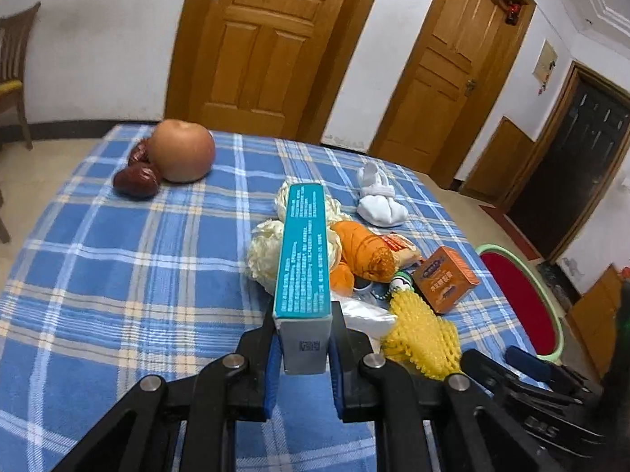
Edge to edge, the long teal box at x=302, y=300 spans 1.8 cm.
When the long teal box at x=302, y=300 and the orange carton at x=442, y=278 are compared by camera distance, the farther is the orange carton.
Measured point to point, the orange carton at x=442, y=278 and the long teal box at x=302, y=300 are 18.8 cm apart.
